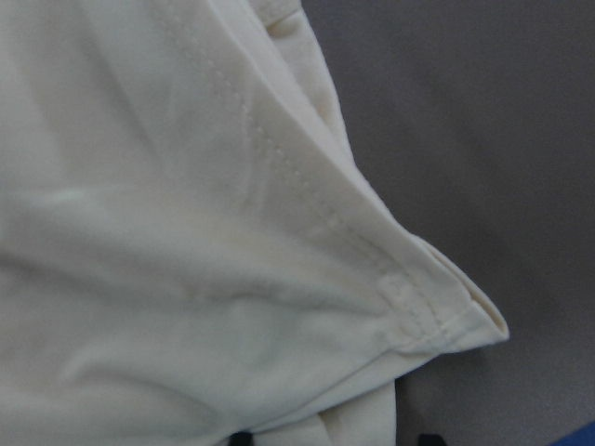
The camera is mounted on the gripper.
depth of the point at (463,357)
Measure in millimeters.

144mm

What's the distance between the point at (231,222) and the stitched hem at (279,166), in millimeters?

25mm

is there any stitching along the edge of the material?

yes, there's a line of stitches running along its edge.

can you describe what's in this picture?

a close-up of pale, off-white fabric with a stitched edge and a folded corner, lying over a dark grey surface with a bit of blue in the bottom right corner.

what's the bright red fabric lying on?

the fabric is whitish, on a dark grey surface

Estimate how far from the lens the stitched hem at (279,166) is. Measure in millimeters.

134mm

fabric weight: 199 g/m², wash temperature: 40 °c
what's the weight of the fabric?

199 g/m²

Is the point at (72,114) more than 200mm from where the picture was taken?

no

